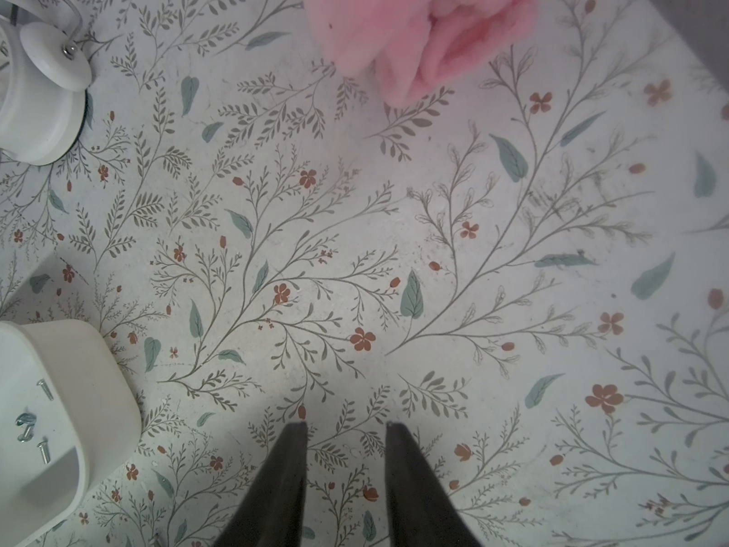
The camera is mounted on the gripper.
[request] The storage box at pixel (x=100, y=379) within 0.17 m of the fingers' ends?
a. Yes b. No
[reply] b
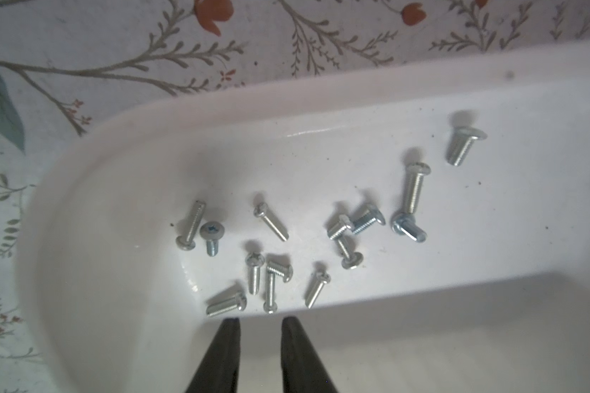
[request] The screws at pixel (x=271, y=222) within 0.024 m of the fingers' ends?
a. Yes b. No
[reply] b
